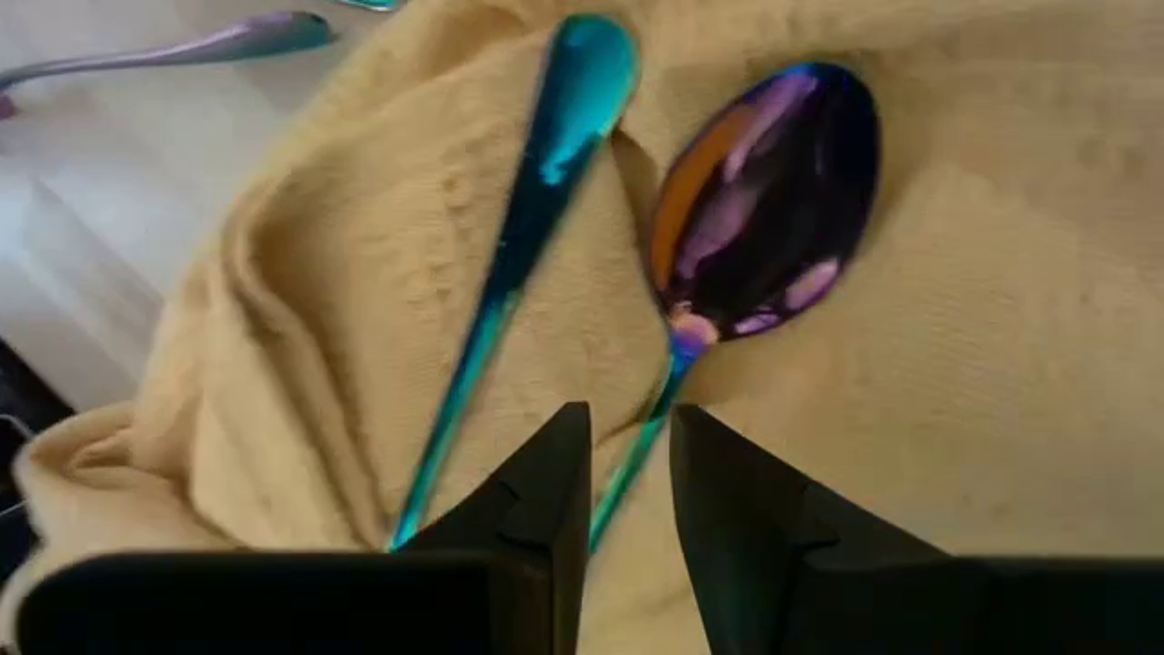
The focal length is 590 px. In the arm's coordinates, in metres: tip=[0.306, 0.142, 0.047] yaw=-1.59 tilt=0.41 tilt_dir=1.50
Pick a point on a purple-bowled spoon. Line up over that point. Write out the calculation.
Purple-bowled spoon: pixel (764, 201)
Where the gripper would land: (688, 357)
Offset right in the picture ≈ 0.014 m
Offset up in the picture ≈ 0.038 m
Picture right, in the arm's axes = (cos(yaw), sin(yaw)) = (cos(-1.59), sin(-1.59)) = (-0.019, -1.000)
Picture up, in the arm's axes = (-sin(yaw), cos(yaw)) = (1.000, -0.019)
Move = offset right × picture right + offset up × picture up = 0.014 × (-0.019, -1.000) + 0.038 × (1.000, -0.019) = (0.038, -0.015) m
Goal = tip + move = (0.306, 0.142) + (0.038, -0.015) = (0.344, 0.127) m
Length of the move = √(0.038² + (-0.015)²) = 0.041 m
Lined up already (within 0.02 m)? 0.041 ≥ 0.02, so no
